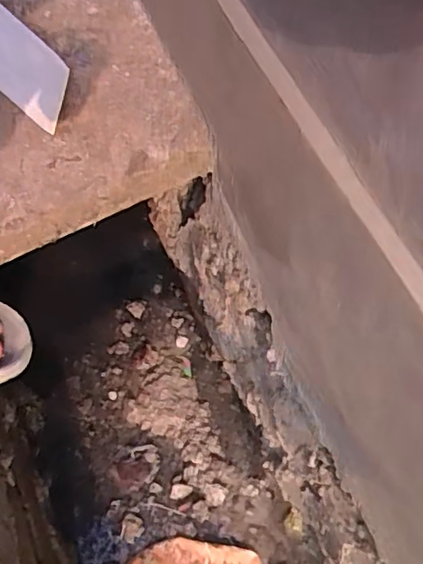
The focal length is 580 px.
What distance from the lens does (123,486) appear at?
0.885 meters

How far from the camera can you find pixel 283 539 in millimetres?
870

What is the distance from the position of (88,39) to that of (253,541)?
2.406 feet

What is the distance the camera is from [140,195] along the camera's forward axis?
62.2 cm

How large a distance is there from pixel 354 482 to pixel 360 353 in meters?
0.153

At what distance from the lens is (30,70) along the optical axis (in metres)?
0.628

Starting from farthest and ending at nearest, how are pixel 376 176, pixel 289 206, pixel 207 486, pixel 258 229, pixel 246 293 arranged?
1. pixel 207 486
2. pixel 246 293
3. pixel 258 229
4. pixel 289 206
5. pixel 376 176

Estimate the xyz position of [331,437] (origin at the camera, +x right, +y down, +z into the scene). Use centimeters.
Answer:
(11.4, 14.8, 55.0)

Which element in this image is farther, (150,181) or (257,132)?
(150,181)

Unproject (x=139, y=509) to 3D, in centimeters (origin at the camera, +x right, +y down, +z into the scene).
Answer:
(-11.0, 34.8, 87.4)

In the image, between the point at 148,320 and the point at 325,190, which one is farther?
the point at 148,320

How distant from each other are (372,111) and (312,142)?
61 millimetres

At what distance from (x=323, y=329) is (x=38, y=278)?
69.4 cm

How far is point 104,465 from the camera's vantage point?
35.46 inches

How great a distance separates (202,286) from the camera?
0.787 meters

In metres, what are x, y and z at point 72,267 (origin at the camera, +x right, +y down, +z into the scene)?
(-0.259, -0.027, 1.069)

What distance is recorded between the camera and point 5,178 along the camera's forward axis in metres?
0.621

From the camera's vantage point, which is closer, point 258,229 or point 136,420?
point 258,229

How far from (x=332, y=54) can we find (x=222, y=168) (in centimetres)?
22.8

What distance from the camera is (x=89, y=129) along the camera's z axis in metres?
0.631

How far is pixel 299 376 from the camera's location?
57.1cm

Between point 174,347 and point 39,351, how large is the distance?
234 mm

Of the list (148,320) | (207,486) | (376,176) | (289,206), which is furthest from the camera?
(148,320)
